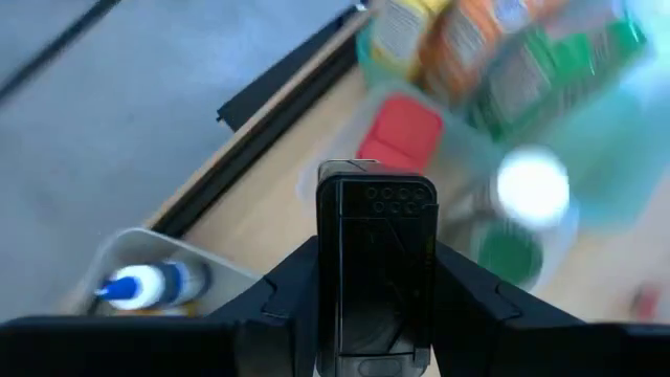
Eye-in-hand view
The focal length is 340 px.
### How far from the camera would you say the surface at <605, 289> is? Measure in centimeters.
Close to 29.7 centimeters.

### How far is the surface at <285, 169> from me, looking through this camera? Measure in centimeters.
Roughly 32.7 centimeters.

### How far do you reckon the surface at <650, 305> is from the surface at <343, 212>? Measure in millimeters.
I get 349 millimeters.

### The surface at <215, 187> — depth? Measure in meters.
0.309 meters.

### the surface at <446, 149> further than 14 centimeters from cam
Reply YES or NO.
YES.

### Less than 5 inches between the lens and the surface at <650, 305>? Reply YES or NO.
NO.

